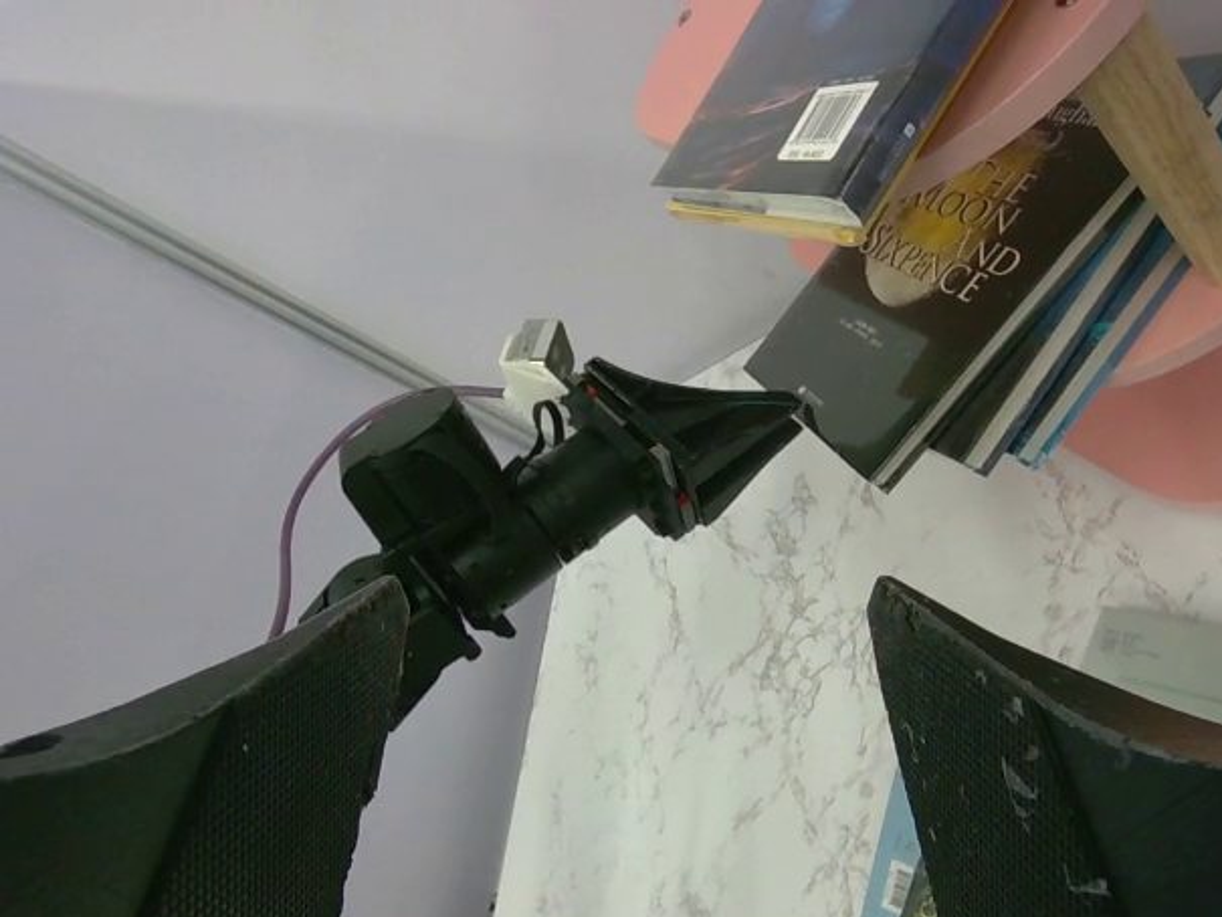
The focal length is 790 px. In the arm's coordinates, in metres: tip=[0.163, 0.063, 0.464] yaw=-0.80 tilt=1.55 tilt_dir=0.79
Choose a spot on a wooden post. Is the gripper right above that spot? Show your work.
Wooden post: pixel (1138, 95)
Where the gripper would land: right of the picture
Error right in the picture ≈ 0.118 m (measured parallel to the ground, though from here the point appears left of the landing spot)
Error up in the picture ≈ 0.209 m
Picture right, in the arm's axes = (cos(yaw), sin(yaw)) = (cos(-0.80), sin(-0.80)) = (0.697, -0.717)
Picture up, in the arm's axes = (-sin(yaw), cos(yaw)) = (0.717, 0.697)
Move = error right × picture right + error up × picture up = 0.118 × (0.697, -0.717) + 0.209 × (0.717, 0.697) = (0.232, 0.061) m
New position = tip + move = (0.163, 0.063) + (0.232, 0.061) = (0.395, 0.124) m
Distance to move = √(0.232² + 0.061²) = 0.240 m
Lined up (within 0.02 m)? 0.240 ≥ 0.02, so no
